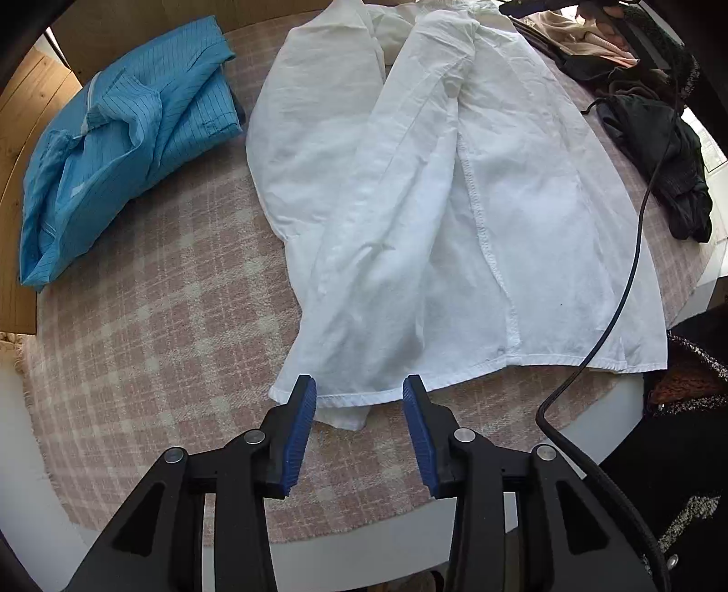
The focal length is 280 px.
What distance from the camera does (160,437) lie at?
5.93 inches

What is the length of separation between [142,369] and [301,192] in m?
0.174

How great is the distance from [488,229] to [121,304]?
0.281 m

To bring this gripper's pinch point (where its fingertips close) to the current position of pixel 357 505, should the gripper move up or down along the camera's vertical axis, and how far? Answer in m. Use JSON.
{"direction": "down", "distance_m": 0.095}

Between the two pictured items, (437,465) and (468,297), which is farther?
(468,297)

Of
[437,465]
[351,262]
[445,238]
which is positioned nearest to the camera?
[437,465]

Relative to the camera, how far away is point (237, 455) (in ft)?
0.218

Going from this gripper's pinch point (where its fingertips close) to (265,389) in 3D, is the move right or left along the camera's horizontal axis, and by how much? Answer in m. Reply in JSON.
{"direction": "left", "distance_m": 0.058}

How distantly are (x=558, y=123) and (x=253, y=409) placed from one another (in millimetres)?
403

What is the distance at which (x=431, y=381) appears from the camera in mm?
152

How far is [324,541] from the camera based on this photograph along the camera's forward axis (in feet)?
0.476

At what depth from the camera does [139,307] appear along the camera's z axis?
162mm

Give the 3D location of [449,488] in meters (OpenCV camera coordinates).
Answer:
(0.025, 0.050, 0.063)

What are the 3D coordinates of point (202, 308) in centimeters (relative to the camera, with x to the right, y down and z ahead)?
(-10.4, 0.0, 16.5)

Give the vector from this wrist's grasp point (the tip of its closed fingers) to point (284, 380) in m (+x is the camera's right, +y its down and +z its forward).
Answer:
(-0.038, 0.002, 0.005)

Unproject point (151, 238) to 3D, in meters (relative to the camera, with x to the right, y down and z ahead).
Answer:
(-0.163, -0.054, 0.170)

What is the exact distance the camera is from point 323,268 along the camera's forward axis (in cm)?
13.9

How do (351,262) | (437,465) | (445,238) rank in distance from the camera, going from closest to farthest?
(437,465), (351,262), (445,238)

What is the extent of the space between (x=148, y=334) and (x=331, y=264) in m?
0.146

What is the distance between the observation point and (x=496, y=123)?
188 mm

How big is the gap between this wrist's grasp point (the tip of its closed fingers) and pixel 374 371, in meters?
0.015

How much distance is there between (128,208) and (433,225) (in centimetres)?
25.0

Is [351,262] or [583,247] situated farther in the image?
[583,247]

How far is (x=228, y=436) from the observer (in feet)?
0.505

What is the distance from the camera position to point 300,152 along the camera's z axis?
183 mm

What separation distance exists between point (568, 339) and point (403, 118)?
0.194 metres
